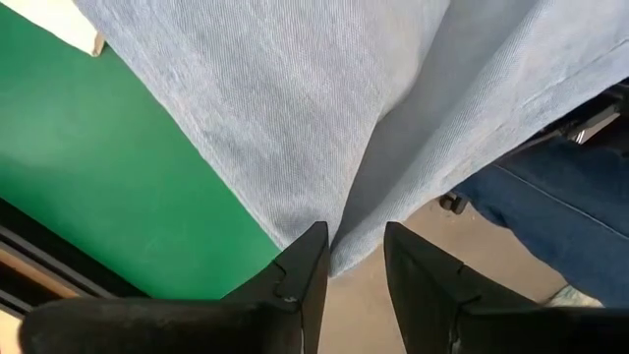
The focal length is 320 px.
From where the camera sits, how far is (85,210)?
0.262 meters

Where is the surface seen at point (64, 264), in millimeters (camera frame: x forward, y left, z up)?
(267, 214, -71)

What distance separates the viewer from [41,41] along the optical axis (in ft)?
0.682

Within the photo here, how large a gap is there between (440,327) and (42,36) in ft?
0.916

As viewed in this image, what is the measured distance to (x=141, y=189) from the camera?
0.260 m

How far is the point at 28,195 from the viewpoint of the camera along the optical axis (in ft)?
0.820

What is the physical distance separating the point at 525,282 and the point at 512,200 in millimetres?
1331

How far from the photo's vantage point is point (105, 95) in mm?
226

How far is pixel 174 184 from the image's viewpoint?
0.261m

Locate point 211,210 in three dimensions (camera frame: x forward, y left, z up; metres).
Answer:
(0.276, 0.092, -0.026)

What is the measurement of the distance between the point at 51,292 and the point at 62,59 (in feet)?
0.652

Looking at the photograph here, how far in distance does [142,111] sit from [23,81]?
0.076 meters

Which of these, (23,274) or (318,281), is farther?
(23,274)

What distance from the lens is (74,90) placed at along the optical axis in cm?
22.2

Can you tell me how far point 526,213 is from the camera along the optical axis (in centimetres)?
48.4

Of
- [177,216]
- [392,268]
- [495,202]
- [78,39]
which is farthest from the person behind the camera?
[495,202]

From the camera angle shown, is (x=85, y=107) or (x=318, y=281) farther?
(x=85, y=107)

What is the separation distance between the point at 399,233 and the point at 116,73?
22.8cm

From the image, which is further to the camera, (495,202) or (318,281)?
(495,202)

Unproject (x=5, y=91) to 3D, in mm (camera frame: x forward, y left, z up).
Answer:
(217, 215, 61)

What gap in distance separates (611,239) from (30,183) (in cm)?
66.8

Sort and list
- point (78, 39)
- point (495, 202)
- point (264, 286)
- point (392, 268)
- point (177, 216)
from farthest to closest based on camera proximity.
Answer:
point (495, 202) → point (177, 216) → point (78, 39) → point (392, 268) → point (264, 286)

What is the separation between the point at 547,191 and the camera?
45.6cm
